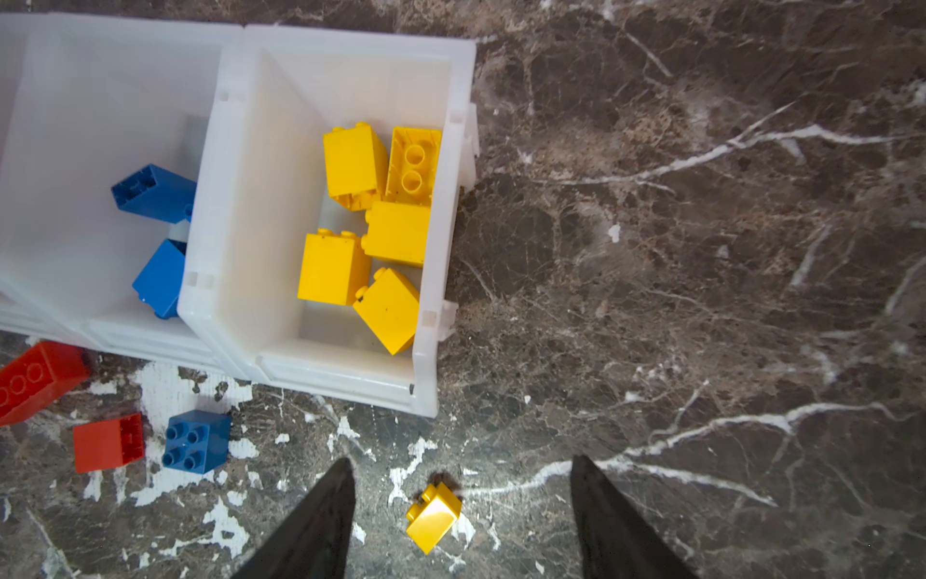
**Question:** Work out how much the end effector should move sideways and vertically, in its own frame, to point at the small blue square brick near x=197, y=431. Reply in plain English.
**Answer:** The alignment correction needed for the small blue square brick near x=197, y=431 in the gripper frame is 6.9 inches to the left and 3.5 inches down.

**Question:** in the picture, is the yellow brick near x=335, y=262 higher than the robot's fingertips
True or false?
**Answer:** True.

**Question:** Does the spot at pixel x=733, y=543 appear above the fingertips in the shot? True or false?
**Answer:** False.

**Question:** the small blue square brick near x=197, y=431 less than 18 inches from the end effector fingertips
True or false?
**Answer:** true

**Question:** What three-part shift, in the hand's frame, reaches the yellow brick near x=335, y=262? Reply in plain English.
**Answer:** Should be 2.9 inches to the left, 0.5 inches up and 4.9 inches forward.

